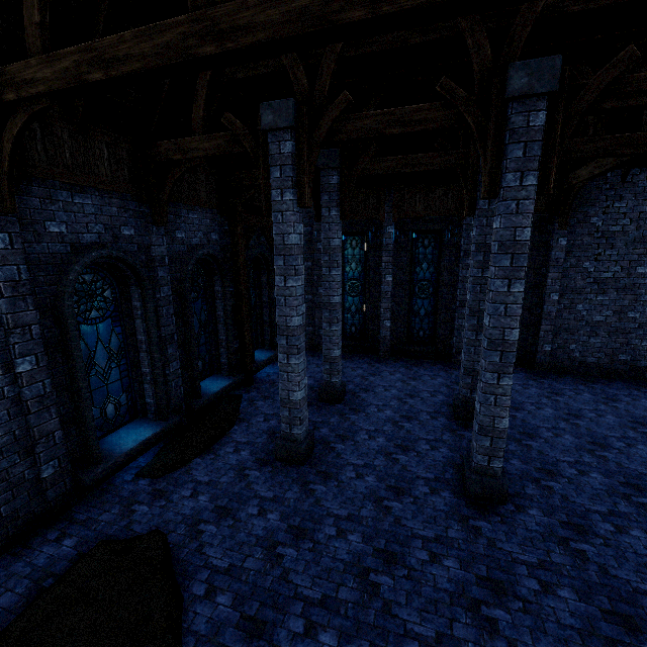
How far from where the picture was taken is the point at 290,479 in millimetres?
6789

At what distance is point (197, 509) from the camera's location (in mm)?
6047

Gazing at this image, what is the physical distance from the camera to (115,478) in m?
6.88

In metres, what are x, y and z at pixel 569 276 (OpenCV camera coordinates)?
(8.82, -1.68, 11.59)

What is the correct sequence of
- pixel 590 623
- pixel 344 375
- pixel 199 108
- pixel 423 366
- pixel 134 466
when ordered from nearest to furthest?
pixel 590 623 < pixel 199 108 < pixel 134 466 < pixel 344 375 < pixel 423 366

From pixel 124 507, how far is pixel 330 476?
396 centimetres

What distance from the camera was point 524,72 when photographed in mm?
4602

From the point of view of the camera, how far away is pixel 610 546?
5191 mm

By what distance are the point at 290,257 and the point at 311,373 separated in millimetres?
7064

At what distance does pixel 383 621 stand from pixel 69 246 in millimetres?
7699

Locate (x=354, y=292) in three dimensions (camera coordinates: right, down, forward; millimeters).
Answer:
(1393, -1393, 14617)

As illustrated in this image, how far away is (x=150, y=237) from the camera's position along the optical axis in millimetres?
7477

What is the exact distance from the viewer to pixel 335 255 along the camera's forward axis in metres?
9.16

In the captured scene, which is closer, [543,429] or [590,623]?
[590,623]

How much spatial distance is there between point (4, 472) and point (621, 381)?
1690 cm

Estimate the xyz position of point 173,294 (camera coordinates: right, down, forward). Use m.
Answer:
(-3.85, -0.74, 8.30)

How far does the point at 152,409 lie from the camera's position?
7.84 meters

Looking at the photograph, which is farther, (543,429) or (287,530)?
(543,429)

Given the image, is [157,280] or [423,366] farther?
[423,366]

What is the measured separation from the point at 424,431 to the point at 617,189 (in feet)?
33.9

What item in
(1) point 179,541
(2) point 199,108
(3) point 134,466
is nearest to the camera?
(1) point 179,541

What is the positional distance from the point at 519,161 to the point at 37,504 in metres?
9.73

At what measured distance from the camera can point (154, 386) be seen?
779cm
